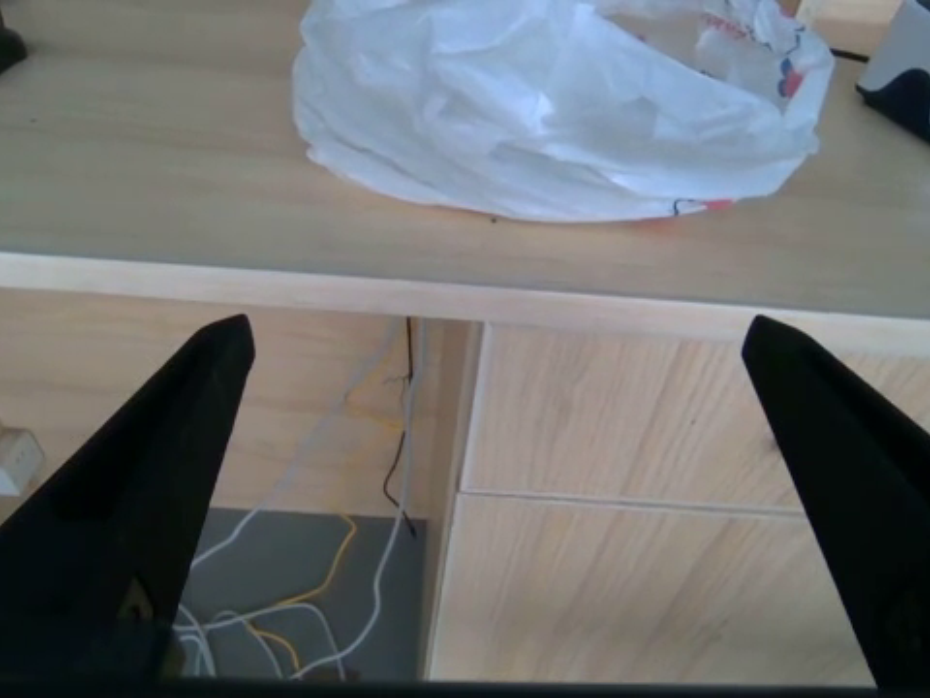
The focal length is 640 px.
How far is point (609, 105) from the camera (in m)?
0.228
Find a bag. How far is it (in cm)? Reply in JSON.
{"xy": [555, 97], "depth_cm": 22.7}
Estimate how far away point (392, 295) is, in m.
0.272
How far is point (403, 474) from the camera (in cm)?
109.5
